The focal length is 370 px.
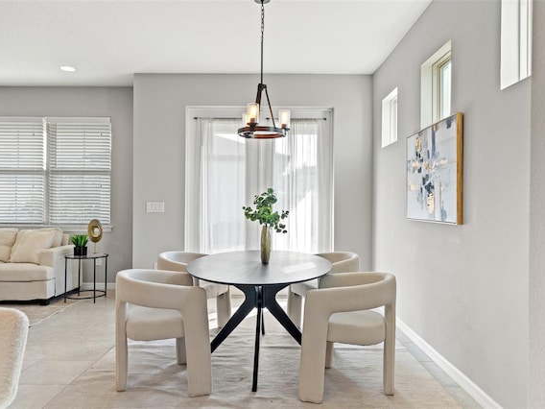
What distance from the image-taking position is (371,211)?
4.43 meters

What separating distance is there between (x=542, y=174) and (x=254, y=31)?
2.99 meters

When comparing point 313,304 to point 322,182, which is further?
point 322,182

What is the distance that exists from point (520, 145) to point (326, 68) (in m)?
2.82

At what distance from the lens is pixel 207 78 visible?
445 centimetres

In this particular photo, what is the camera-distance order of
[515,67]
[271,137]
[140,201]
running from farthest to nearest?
[140,201] > [271,137] > [515,67]

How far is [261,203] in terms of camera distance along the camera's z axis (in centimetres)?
279

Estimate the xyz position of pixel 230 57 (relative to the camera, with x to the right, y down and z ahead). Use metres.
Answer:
(-0.44, -1.56, 3.92)

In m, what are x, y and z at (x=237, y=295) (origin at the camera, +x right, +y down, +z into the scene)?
(-0.43, 1.11, 4.54)

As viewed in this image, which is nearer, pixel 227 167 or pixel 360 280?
pixel 360 280

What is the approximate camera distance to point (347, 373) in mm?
2525

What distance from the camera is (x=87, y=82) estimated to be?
15.6ft

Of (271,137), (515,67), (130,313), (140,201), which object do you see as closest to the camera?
(515,67)

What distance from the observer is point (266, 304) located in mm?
2500

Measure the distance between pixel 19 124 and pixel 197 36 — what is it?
3134 millimetres

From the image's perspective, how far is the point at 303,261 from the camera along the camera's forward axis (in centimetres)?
285

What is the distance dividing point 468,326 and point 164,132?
3.68 metres

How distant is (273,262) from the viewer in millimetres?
2811

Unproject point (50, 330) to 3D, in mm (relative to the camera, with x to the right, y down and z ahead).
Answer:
(-2034, 1156, 3393)

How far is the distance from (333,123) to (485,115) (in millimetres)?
2480

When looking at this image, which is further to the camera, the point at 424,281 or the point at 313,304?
the point at 424,281

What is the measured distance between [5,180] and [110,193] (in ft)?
4.66

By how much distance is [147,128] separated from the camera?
4426mm
